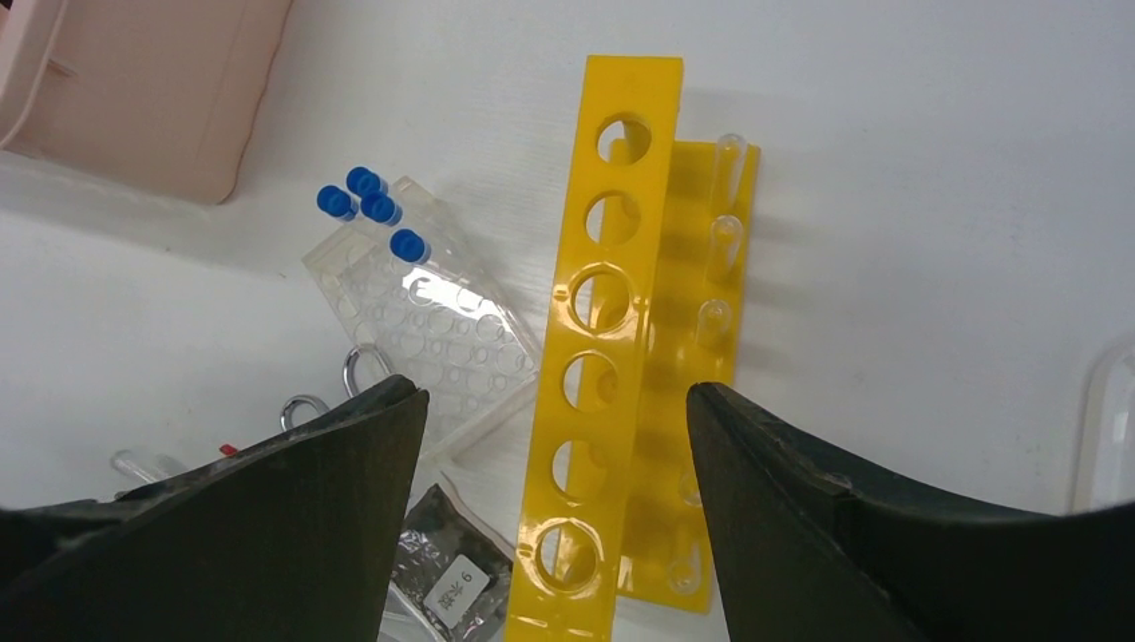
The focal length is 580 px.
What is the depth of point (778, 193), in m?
0.30
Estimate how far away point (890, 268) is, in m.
0.28
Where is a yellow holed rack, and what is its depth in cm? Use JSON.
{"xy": [648, 290], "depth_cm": 21.4}
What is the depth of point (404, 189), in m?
0.34
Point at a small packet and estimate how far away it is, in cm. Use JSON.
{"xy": [451, 578], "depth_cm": 28.9}
